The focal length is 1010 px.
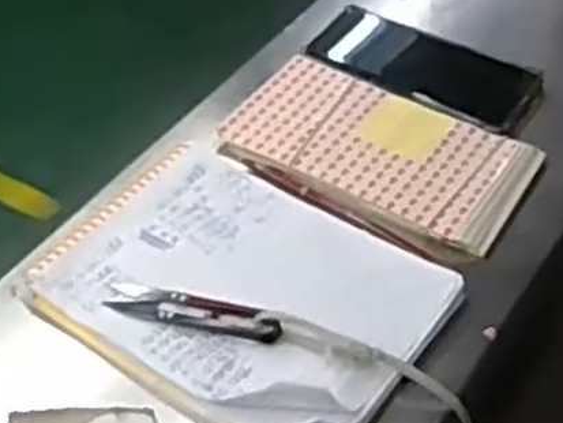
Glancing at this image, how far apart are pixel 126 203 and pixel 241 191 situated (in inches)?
2.85

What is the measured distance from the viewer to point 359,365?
1.750 feet

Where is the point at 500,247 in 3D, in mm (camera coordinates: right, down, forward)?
(132, 22, 601)

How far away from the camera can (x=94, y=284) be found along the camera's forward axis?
1.939 ft

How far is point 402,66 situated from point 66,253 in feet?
0.979

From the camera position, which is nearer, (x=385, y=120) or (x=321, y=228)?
(x=321, y=228)

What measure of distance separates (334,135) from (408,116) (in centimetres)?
5.4

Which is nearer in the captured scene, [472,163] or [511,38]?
[472,163]

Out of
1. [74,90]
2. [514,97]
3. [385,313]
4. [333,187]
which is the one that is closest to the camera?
[385,313]

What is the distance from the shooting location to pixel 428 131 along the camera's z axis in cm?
66.8

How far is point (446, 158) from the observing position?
65.0 cm

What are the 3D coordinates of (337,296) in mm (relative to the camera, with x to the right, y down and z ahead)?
(32, 48, 579)

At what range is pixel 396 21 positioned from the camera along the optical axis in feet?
2.490

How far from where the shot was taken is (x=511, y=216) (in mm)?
614

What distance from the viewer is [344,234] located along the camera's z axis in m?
0.608

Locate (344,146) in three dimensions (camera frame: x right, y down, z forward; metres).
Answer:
(0.042, -0.043, 0.662)

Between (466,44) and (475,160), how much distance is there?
140 mm

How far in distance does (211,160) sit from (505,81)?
0.743ft

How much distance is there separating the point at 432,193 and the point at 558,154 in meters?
0.092

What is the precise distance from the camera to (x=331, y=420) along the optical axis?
51.2cm

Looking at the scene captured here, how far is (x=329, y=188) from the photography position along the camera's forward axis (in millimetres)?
636

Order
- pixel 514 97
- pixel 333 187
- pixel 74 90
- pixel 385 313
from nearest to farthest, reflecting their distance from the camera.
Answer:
pixel 385 313 → pixel 333 187 → pixel 514 97 → pixel 74 90
